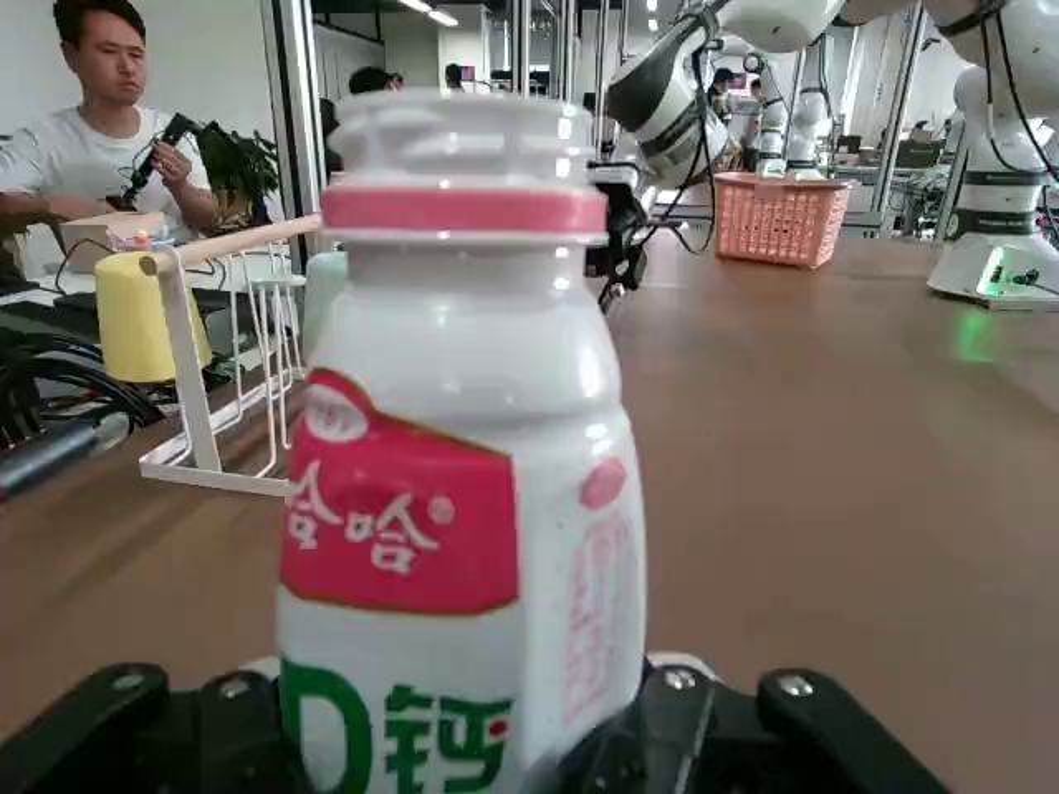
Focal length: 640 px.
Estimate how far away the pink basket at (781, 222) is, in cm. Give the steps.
Actual span ≈ 24.8 cm
Edge pixels: (717, 216), (839, 225)
Span in pixels = √((839 - 717)² + (225 - 216)²) = 122 px
Distance from the camera = focal length × actual span / span in pixels = 640 × 24.8 / 122 = 130.1 cm
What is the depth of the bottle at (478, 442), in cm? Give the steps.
Actual span ≈ 4.6 cm
Edge pixels: (295, 442), (632, 442)
Span in pixels = 632 - 295 = 337 px
Distance from the camera = focal length × actual span / span in pixels = 640 × 4.6 / 337 = 8.7 cm
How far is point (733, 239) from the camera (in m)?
1.406
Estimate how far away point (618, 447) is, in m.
0.090
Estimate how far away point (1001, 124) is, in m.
1.014
